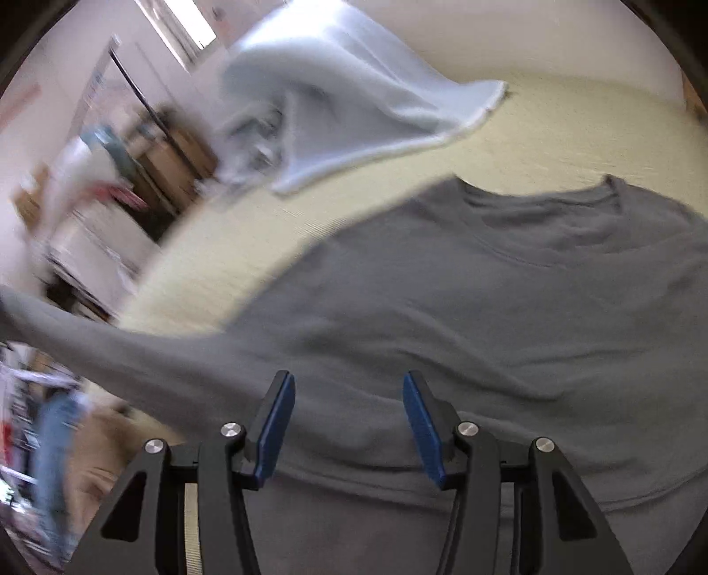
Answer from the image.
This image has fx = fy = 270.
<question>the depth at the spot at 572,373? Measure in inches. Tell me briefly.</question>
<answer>4.2 inches, roughly.</answer>
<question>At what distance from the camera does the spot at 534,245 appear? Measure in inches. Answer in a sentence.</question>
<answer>The spot at 534,245 sits about 6.2 inches away.</answer>
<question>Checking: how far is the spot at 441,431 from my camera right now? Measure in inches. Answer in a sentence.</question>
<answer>I'd estimate 3.0 inches.</answer>
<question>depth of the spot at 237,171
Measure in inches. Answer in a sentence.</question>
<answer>It's 23.4 inches away.</answer>
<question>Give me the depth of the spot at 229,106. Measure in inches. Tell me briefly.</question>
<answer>21.9 inches from the camera.</answer>
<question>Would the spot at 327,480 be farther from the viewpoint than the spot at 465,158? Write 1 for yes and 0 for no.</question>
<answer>0</answer>
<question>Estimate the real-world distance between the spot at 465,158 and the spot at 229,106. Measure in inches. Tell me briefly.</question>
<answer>26.5 inches or so.</answer>
